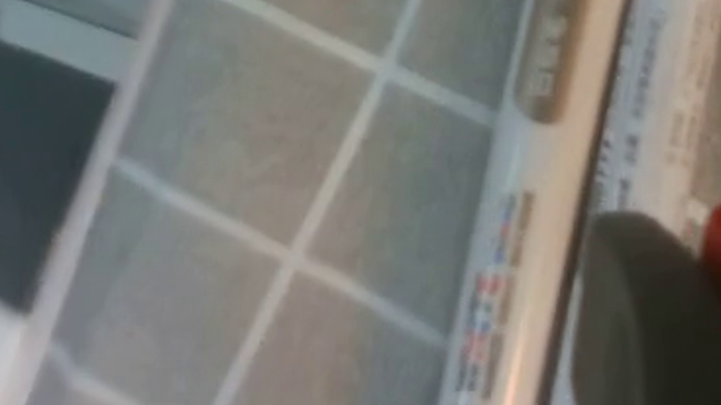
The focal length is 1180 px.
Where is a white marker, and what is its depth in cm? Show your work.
Position in the image: (499, 356)
Opposite edges: (480, 203), (578, 222)
Span in pixels = sqrt((578 - 480)**2 + (222 - 203)**2) = 100 px
Real span ~ 1.6 cm
Depth = focal length * real span / span in pixels = 1180 * 1.6 / 100 = 18.9 cm
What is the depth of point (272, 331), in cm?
21.7
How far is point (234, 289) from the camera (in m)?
0.221
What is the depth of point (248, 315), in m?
0.219
